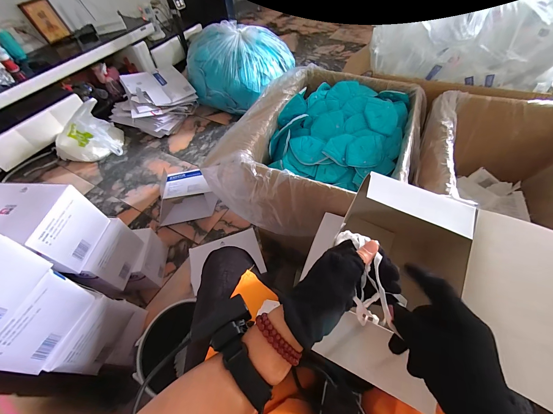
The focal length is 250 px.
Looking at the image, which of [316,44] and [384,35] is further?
[316,44]

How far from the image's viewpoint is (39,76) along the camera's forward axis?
1.374 m

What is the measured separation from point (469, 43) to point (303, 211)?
679mm

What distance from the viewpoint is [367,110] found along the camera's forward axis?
2.553ft

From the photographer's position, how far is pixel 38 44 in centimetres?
160.4

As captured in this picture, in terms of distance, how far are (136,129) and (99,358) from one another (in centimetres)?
140.2

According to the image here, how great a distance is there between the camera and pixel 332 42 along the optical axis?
84.66 inches

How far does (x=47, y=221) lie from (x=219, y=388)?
2.149 ft

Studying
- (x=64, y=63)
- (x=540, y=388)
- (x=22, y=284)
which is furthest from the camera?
(x=64, y=63)

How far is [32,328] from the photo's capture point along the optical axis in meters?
0.533

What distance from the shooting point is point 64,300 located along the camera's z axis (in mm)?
593

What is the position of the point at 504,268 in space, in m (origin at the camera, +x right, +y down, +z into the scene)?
(0.344, 0.093, 0.371)

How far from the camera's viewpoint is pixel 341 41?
2138 mm

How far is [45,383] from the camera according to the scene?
0.630 metres

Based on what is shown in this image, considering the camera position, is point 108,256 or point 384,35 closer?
point 108,256

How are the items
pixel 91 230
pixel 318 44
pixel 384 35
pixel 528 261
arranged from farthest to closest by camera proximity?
pixel 318 44
pixel 384 35
pixel 91 230
pixel 528 261

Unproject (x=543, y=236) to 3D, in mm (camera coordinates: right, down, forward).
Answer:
(420, 47, 387)

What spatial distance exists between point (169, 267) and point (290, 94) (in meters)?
0.870

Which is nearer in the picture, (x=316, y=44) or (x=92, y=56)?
(x=92, y=56)

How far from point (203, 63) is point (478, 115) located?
1453mm

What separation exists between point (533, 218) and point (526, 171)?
6.05 inches

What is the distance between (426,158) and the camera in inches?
27.09

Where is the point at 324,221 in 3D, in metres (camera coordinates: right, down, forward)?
(0.125, 0.040, 0.648)
